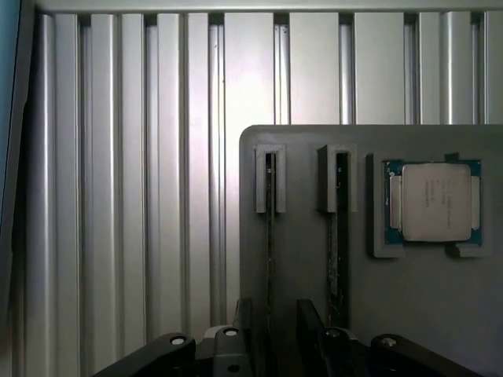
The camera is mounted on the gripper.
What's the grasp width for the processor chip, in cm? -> 3.8
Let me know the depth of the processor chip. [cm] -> 16.5
